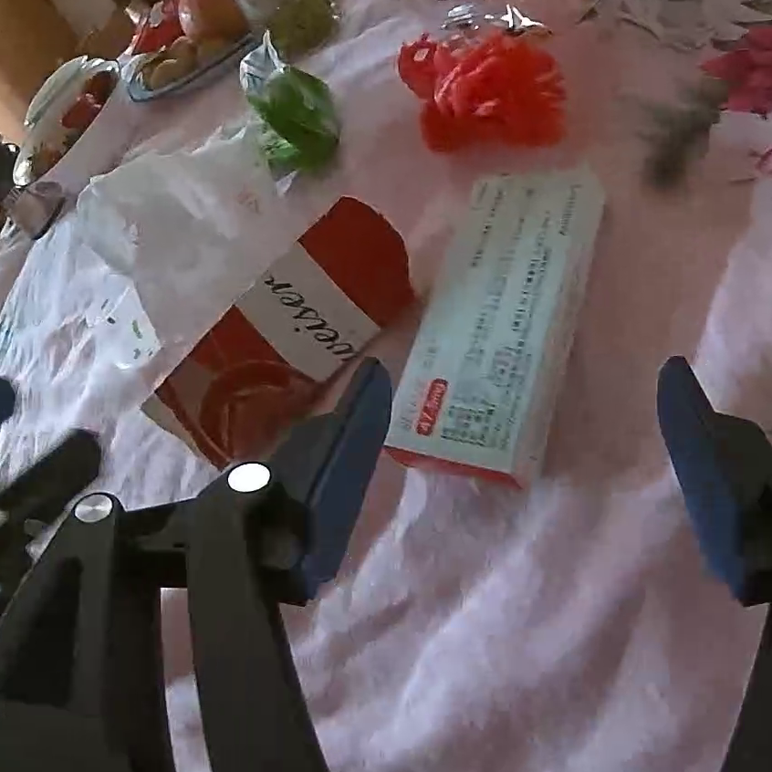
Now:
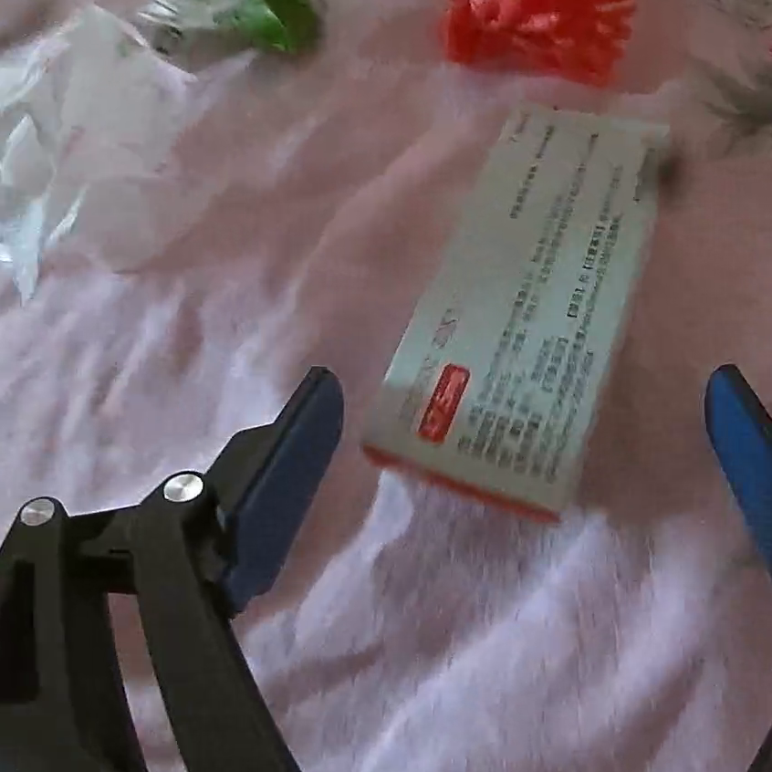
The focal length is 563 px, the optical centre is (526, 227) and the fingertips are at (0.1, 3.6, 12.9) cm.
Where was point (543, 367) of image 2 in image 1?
[496, 370]
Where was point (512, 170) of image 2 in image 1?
[473, 231]
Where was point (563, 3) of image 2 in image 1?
[498, 88]
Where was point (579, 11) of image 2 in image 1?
[515, 90]
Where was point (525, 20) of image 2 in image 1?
[474, 109]
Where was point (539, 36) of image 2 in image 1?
[492, 118]
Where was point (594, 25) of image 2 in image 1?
[532, 96]
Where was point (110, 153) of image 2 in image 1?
[194, 270]
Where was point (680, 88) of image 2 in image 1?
[617, 126]
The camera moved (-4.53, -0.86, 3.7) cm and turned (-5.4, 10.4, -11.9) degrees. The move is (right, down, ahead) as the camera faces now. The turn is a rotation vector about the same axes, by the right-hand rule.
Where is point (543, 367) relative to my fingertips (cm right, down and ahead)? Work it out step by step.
Match in image 1: (496, 370)
Lens distortion: small
Corrected for the turn = (496, 370) rotated by (5.4, -10.4, 11.9) degrees = (369, 298)
Shift in x = 369 − 543 = -174 px
Pixels from centre = 369 − 526 = -157 px
Depth = (focal length × move right − pixels from centre × move ahead) ÷ shift = (563 × (-4.53) − (-157) × 3.7) ÷ (-174) = (-2550.39 − (-580.9)) ÷ (-174) = -1969.49 ÷ (-174) = 11.3 cm
Right of the camera = (x − centre x) × depth ÷ focal length = (543 − 526) × 11.3 ÷ 563 = 0.3 cm
Down from the camera = (y − centre y) × depth ÷ focal length = (367 − 227) × 11.3 ÷ 563 = 2.8 cm
From the fingertips = (right, down, depth) − fingertips = (0.3, 2.8, 11.3) − (0.1, 3.6, 12.9) = (0.2, -0.8, -1.6) cm
Between the fingers? maybe
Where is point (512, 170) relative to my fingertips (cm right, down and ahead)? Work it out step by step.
Match in image 1: (473, 231)
Lens distortion: small
Corrected for the turn = (473, 231) rotated by (5.4, -10.4, 11.9) degrees = (373, 155)
Shift in x = 373 − 512 = -139 px
Pixels from centre = 373 − 526 = -153 px
Depth = (focal length × move right − pixels from centre × move ahead) ÷ shift = (563 × (-4.53) − (-153) × 3.7) ÷ (-139) = (-2550.39 − (-566.1)) ÷ (-139) = -1984.29 ÷ (-139) = 14.3 cm
Right of the camera = (x − centre x) × depth ÷ focal length = (512 − 526) × 14.3 ÷ 563 = -0.4 cm
Down from the camera = (y − centre y) × depth ÷ focal length = (170 − 227) × 14.3 ÷ 563 = -1.4 cm
From the fingertips = (right, down, depth) − fingertips = (-0.4, -1.4, 14.3) − (0.1, 3.6, 12.9) = (-0.5, -5.0, 1.4) cm
Between the fingers? no
